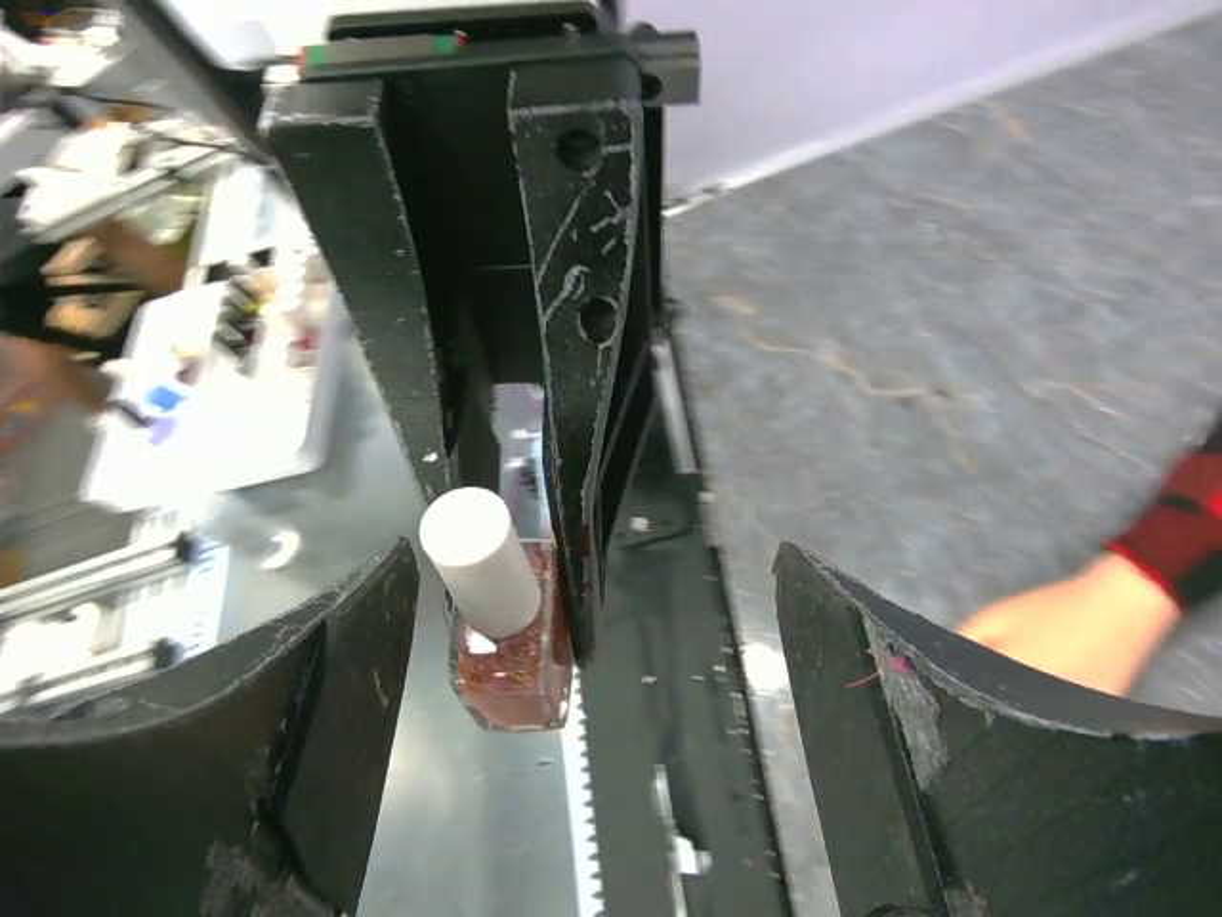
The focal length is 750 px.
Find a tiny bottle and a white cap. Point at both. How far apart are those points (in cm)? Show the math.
Tiny bottle: at (510, 658), depth ≈ 14.9 cm
White cap: at (468, 539), depth ≈ 12.7 cm
Offset across the image ≈ 2.6 cm
Depth offset = 14.9 - 12.7 = 2.2 cm
Total distance = √(offset across the image² + depth offset²) = √(2.6² + 2.2²) = 3.4 cm
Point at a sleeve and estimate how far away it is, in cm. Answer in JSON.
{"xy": [1173, 543], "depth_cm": 41.1}
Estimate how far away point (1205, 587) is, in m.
0.408
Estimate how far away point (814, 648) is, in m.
0.123
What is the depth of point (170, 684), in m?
0.083
